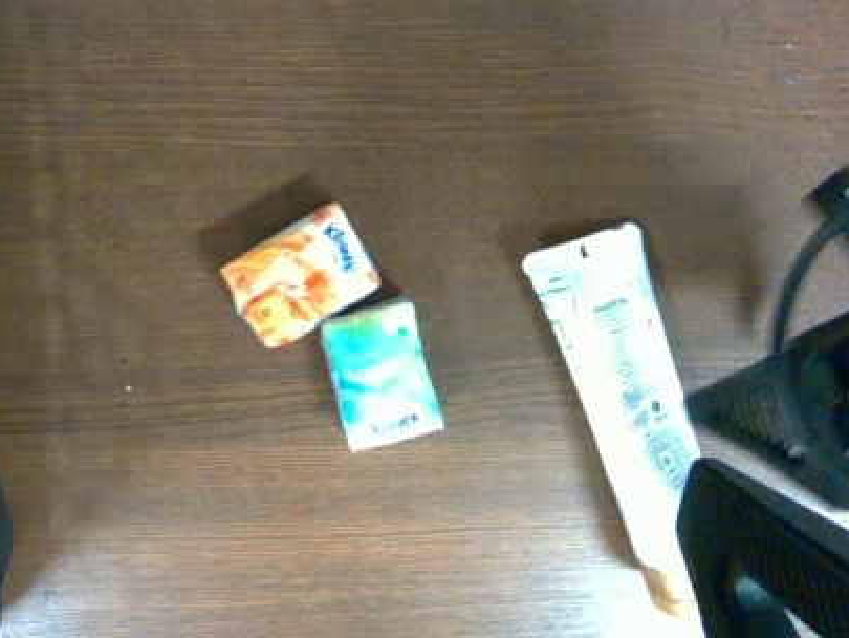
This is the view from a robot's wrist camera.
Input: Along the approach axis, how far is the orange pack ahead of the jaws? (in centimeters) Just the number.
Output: 26.1
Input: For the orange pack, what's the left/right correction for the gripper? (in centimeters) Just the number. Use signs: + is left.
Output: +2.6
